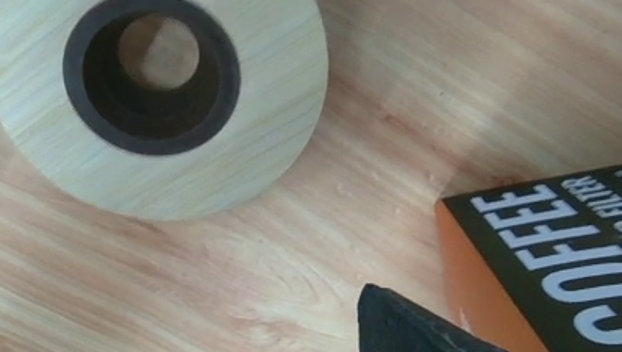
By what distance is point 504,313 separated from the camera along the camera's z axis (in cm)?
20.9

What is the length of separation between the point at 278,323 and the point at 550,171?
12.4 cm

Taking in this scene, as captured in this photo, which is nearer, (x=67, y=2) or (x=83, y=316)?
(x=67, y=2)

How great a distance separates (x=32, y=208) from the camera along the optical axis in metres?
0.27

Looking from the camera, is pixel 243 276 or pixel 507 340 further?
pixel 243 276

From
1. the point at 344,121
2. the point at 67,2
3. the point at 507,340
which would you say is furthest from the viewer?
the point at 344,121

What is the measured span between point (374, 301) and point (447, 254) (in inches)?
5.35

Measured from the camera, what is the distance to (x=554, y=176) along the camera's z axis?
28.5 centimetres

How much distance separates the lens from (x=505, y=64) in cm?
27.2

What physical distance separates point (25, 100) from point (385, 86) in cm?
13.6

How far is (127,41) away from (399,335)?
178 mm

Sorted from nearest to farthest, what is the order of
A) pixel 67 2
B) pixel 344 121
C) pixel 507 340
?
pixel 507 340 < pixel 67 2 < pixel 344 121

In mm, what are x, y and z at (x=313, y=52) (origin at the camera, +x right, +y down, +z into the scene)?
(0, -42, 239)

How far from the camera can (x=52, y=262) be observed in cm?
28.1

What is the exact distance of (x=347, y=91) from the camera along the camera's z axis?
27.0cm

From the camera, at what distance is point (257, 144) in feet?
0.81

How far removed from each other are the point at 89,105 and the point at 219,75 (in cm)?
4.8

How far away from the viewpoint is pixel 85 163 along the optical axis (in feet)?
0.80

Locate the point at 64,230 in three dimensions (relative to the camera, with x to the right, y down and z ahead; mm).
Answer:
(-106, 23, 277)

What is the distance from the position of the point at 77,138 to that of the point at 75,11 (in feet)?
0.15

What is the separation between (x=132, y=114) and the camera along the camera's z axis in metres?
0.25

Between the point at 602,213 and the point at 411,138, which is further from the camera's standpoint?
the point at 411,138

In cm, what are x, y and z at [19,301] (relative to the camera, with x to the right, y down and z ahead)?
(-13.2, 5.7, 28.5)
